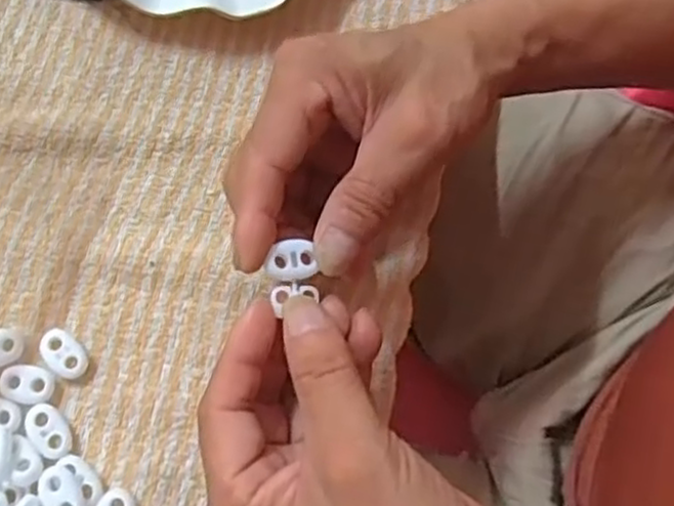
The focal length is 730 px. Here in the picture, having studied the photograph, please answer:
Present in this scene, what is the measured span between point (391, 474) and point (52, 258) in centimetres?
17.0

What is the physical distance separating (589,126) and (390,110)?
21.0 centimetres

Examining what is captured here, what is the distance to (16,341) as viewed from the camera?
291mm

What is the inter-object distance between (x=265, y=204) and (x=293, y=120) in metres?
0.033

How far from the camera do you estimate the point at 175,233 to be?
321mm

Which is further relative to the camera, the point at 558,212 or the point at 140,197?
the point at 558,212

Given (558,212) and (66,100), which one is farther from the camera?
(558,212)

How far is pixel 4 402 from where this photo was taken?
0.928ft

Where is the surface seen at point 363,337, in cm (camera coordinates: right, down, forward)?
(0.8, 3.1, 28.4)

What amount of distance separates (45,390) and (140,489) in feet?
0.179

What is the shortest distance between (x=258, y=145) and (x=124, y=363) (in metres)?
0.111

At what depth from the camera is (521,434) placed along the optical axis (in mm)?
415

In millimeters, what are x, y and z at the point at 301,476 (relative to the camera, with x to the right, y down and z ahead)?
(-14, 72, 249)

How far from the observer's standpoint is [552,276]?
0.431 metres

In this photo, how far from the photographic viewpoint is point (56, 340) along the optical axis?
0.293m

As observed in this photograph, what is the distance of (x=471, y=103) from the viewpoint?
282 millimetres

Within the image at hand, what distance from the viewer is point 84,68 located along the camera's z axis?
33.1cm

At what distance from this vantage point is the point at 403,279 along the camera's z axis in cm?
33.7

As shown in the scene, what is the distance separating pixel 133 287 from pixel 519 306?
0.227 meters

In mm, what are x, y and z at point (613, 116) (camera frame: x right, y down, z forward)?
(154, -81, 447)

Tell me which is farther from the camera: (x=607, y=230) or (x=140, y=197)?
(x=607, y=230)
